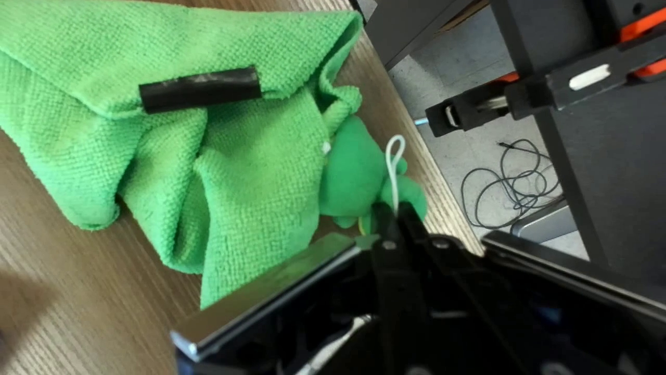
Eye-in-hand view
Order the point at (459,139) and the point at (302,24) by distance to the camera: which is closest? The point at (302,24) is nearer.
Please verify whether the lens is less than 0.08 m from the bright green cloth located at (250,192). No
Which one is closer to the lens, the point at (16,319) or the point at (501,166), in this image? I'd say the point at (16,319).
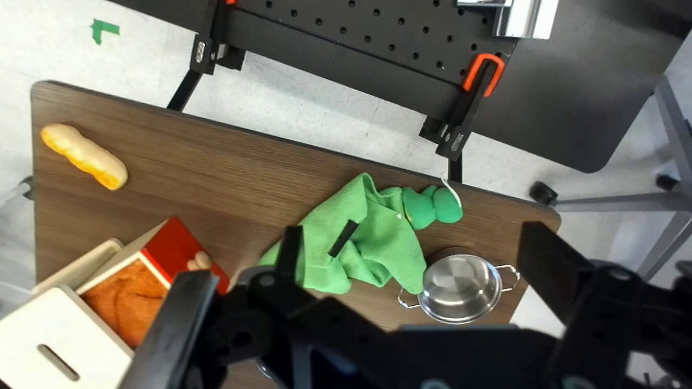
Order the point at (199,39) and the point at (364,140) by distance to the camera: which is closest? The point at (199,39) is nearer.
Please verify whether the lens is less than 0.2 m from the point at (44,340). No
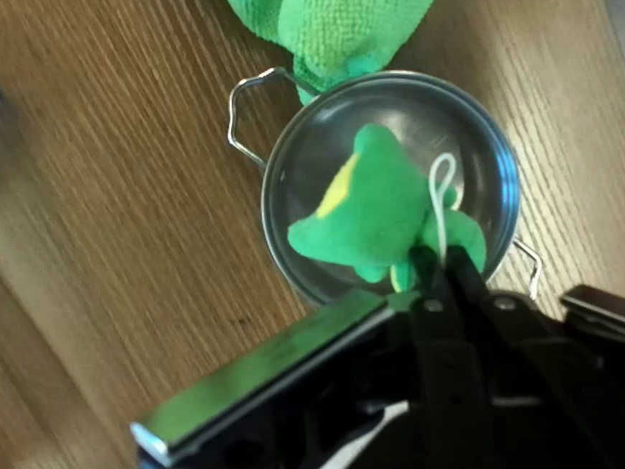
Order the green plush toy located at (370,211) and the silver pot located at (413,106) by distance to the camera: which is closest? The green plush toy is nearer.
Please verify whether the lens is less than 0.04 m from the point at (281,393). No
